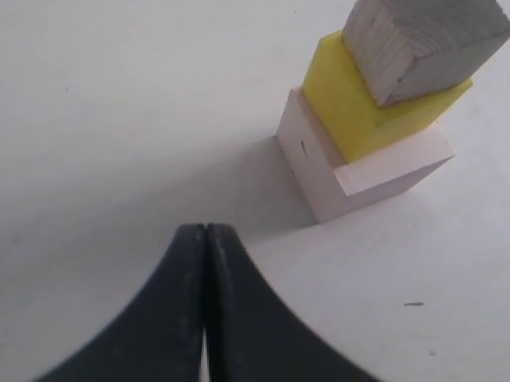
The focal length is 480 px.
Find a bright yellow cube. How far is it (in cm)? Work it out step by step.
Position in the image: (360, 128)
Endpoints: (304, 82), (426, 126)
Span in the image = √((426 − 304)² + (126 − 82)²) = 130 px
True span ≈ 7.8 cm
Distance from the camera = focal length × true span ÷ span in the image = 480 × 7.8 ÷ 130 = 28.8 cm
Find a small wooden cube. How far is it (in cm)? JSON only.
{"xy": [426, 21], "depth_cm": 21.7}
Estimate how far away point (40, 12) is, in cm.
45.3
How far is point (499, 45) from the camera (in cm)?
22.7
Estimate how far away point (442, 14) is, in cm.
21.9
